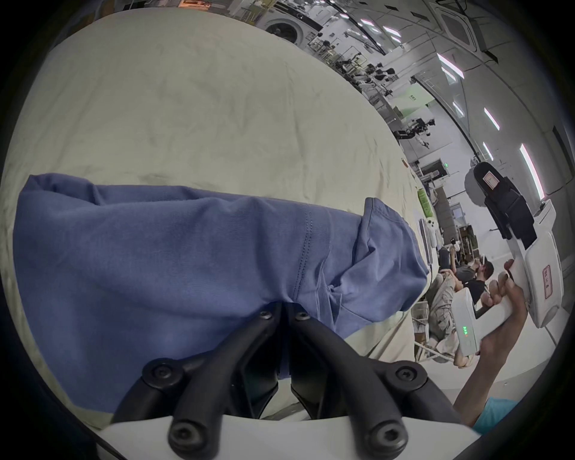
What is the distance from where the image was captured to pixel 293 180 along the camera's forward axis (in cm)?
16.7

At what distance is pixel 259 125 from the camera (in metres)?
0.159

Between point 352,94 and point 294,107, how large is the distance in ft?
2.045

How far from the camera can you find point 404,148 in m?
3.683

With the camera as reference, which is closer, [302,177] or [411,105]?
[302,177]

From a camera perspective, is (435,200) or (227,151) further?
(435,200)

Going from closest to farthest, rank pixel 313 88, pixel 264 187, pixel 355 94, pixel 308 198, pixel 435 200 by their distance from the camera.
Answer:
pixel 264 187
pixel 308 198
pixel 313 88
pixel 355 94
pixel 435 200

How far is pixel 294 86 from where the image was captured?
0.240 m

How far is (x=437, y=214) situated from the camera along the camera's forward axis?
248.9cm

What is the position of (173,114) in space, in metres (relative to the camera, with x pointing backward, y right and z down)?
(-0.103, -0.100, -0.101)

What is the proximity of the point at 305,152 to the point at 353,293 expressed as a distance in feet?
0.535

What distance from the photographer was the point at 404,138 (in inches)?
124.74

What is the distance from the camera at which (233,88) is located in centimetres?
15.1

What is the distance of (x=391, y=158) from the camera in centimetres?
49.9

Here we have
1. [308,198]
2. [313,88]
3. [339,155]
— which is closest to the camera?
[308,198]

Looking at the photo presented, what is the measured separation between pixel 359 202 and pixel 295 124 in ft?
0.478

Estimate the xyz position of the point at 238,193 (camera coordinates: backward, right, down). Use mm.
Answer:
(-127, -39, -29)

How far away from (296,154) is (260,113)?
0.066m

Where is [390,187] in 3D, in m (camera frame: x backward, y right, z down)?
(-0.362, 0.252, -0.107)

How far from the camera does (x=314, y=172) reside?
0.626 feet

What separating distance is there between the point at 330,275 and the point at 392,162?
55.4 centimetres

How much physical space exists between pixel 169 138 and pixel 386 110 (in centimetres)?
663.0
